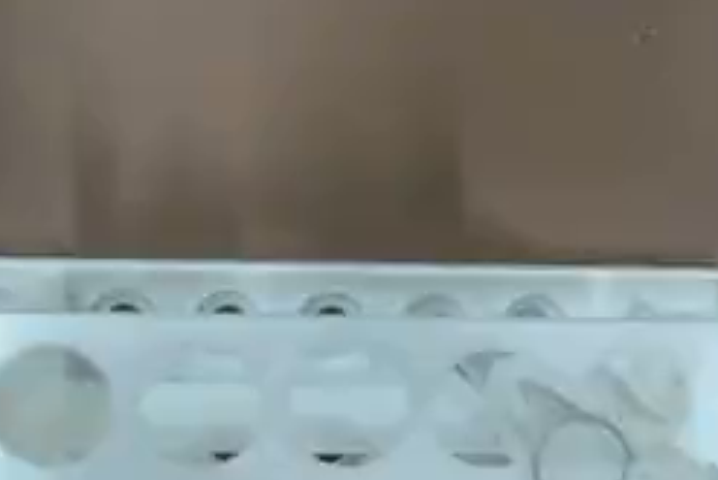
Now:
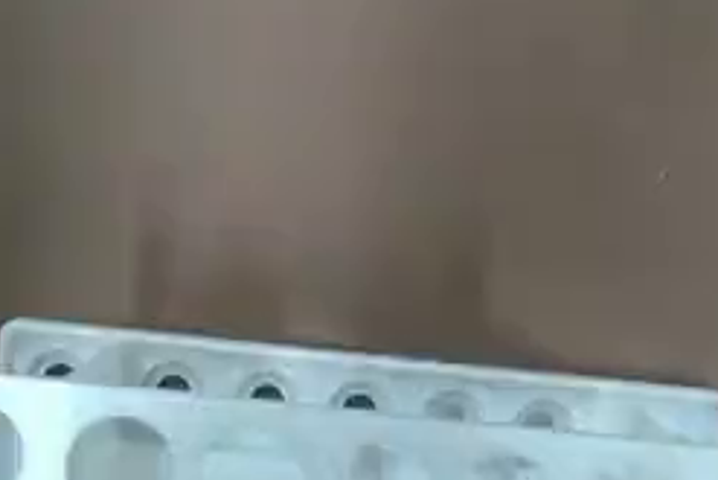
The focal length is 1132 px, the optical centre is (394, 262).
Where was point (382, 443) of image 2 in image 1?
[353, 355]
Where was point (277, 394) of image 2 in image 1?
[237, 312]
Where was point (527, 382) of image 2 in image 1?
[513, 277]
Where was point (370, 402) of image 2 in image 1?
[340, 312]
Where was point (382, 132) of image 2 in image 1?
[327, 11]
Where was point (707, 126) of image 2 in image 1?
out of view
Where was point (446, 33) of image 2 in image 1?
out of view
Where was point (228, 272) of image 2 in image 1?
[170, 182]
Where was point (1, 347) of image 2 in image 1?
out of view
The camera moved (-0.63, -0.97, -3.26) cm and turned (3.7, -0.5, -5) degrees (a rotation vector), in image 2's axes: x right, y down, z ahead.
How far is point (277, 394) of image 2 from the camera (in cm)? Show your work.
Match in image 1: (237, 312)
Lens distortion: small
Without the rotation = (237, 312) rotated by (-3.7, 0.5, 5) degrees = (239, 372)
Parallax in x = 239 − 277 = -38 px
Pixels from centre = 239 − 394 = -155 px
Depth = (focal length × move right − pixels from centre × move ahead) / parallax = (1132 × (-0.63) − (-155) × (-3.26)) / (-38) = (-713.16 − 505.3) / (-38) = -1218.46 / (-38) = 32.1 cm
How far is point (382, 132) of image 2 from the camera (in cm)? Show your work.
Match in image 1: (327, 11)
Lens distortion: small
Without the rotation = (327, 11) rotated by (-3.7, 0.5, 5) degrees = (356, 82)
Parallax in y = 82 − 132 = -50 px
Pixels from centre = 82 − 262 = -180 px
Depth = (focal length × move down − pixels from centre × move ahead) / parallax = (1132 × (-0.97) − (-180) × (-3.26)) / (-50) = (-1098.04 − 586.8) / (-50) = -1684.84 / (-50) = 33.7 cm
